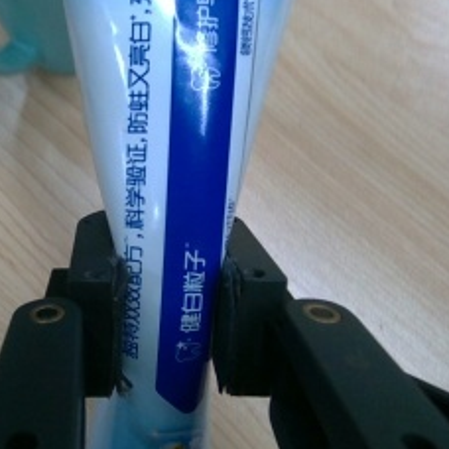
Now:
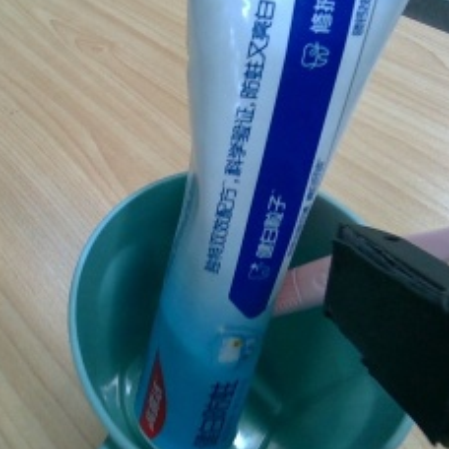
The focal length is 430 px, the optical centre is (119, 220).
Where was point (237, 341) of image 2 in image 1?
moved
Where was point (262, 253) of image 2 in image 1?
moved
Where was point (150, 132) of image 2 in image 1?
out of view
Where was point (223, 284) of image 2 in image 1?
moved
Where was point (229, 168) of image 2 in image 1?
moved
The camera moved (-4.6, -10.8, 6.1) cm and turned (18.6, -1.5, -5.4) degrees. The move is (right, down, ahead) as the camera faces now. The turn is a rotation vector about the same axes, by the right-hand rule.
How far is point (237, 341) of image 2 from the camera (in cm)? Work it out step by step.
Same point in image 1: it moved, so can't triangulate
Depth ≈ 11.0 cm
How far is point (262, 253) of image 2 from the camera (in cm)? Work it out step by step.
Same point in image 1: it moved, so can't triangulate
Depth ≈ 9.7 cm
